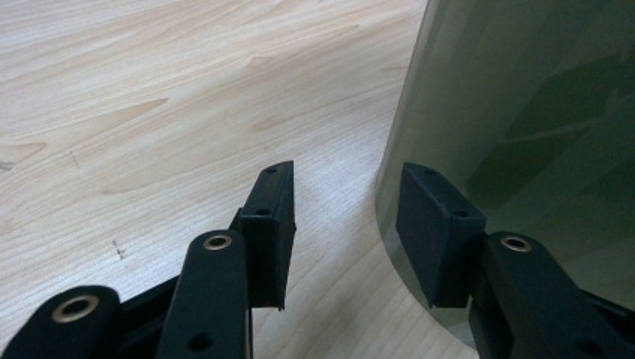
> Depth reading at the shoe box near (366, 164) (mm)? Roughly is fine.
I'd need a view that shows the shoe box, and this one doesn't.
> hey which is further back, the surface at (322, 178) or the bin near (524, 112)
the surface at (322, 178)
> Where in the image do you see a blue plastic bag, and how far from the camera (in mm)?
The camera can't see the blue plastic bag from here.
